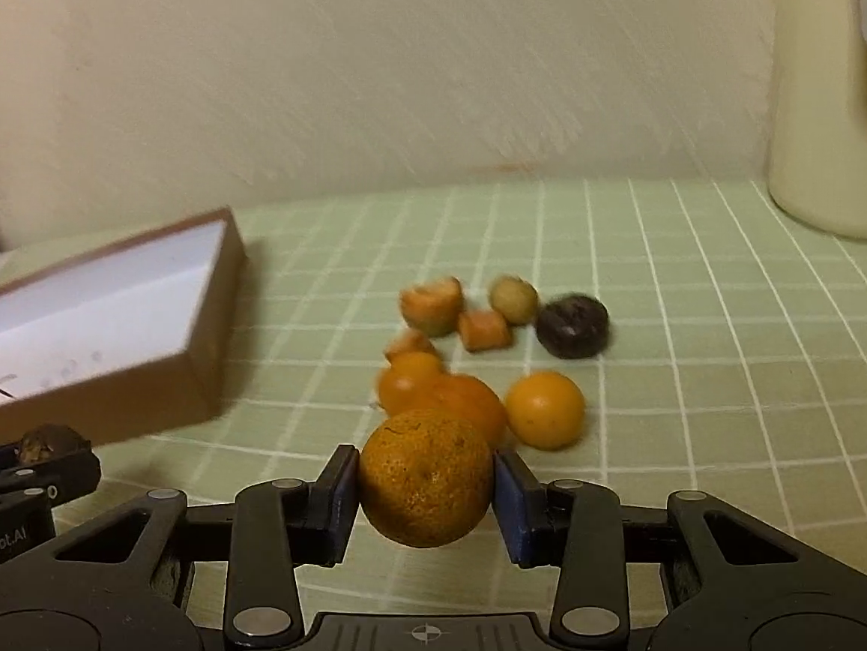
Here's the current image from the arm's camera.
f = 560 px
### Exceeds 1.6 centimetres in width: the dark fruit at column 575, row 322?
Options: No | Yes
Yes

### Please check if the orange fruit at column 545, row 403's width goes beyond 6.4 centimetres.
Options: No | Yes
No

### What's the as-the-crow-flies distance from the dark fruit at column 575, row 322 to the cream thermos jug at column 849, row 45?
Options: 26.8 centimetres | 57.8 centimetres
26.8 centimetres

